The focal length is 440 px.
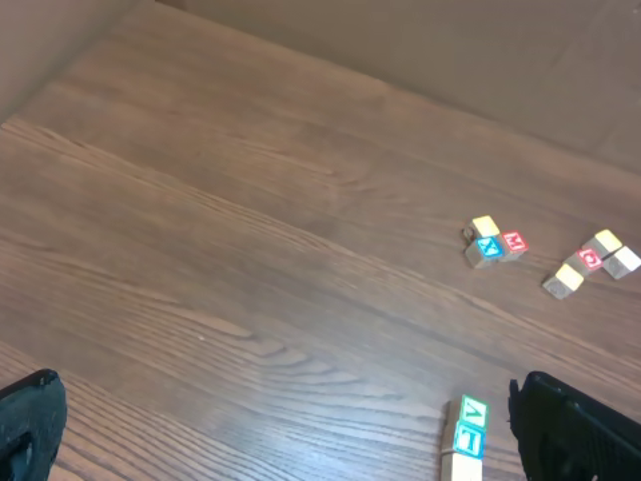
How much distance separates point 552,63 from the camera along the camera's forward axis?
699 mm

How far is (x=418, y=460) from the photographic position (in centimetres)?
46.6

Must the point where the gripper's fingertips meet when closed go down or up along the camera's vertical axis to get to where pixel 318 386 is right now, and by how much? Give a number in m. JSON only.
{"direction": "down", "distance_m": 0.129}

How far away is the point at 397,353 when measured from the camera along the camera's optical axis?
0.524m

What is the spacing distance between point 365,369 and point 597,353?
12.30 inches

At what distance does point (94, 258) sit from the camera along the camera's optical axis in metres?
0.508

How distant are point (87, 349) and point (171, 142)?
319 mm

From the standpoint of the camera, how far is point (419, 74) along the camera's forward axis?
2.558ft

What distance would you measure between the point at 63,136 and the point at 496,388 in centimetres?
66.3

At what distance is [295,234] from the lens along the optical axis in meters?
0.584

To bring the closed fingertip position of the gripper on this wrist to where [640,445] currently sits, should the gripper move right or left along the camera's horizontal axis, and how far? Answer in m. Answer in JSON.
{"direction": "right", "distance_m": 0.057}

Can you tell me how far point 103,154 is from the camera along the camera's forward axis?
591mm

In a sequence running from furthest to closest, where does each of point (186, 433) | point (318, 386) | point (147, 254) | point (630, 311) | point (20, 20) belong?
1. point (630, 311)
2. point (20, 20)
3. point (147, 254)
4. point (318, 386)
5. point (186, 433)

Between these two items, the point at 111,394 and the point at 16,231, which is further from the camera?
the point at 16,231

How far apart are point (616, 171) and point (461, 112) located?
28.1 cm

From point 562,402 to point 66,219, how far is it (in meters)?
0.581

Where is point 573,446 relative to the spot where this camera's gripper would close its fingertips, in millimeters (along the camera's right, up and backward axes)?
(52, -1, 17)

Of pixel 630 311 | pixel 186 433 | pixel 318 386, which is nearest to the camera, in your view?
pixel 186 433

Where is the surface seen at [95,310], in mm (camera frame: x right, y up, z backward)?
(-257, -80, -475)

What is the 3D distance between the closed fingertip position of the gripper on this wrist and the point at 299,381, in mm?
407

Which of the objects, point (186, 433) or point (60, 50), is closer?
point (186, 433)

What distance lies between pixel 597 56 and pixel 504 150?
179mm

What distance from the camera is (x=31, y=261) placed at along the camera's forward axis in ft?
1.604

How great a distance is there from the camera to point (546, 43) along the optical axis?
2.232 feet

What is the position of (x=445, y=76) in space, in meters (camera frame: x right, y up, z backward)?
(0.215, 0.284, -0.770)

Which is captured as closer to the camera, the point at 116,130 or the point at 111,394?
the point at 111,394

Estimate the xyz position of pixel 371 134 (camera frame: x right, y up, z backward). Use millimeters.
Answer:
(82, 174, -720)
